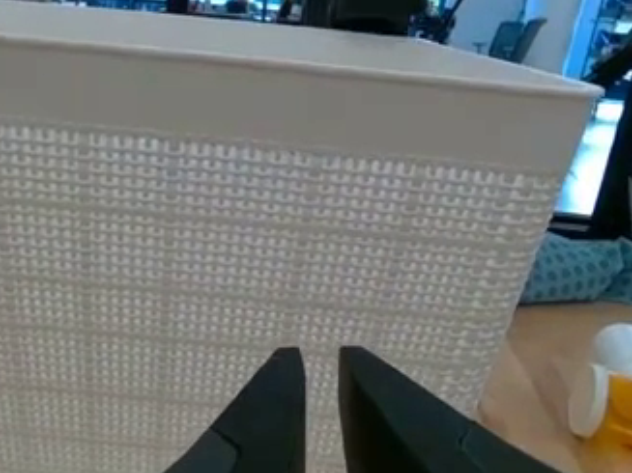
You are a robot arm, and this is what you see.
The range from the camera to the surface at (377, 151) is 0.153 m.
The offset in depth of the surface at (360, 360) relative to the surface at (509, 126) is -0.051 m.
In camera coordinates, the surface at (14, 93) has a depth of 0.146 m.
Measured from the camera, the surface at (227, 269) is 0.167 m away.
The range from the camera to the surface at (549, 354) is 0.503 m.
